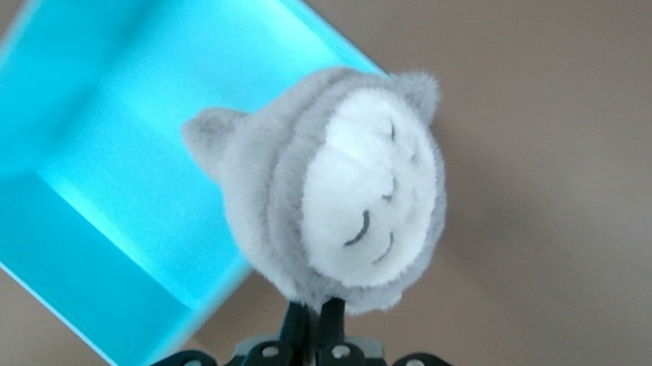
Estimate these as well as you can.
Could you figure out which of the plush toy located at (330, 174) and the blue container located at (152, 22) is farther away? The blue container.
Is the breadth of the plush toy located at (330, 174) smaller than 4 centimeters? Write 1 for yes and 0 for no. 0
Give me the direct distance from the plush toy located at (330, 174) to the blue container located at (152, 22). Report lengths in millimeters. Estimated: 355 millimeters.
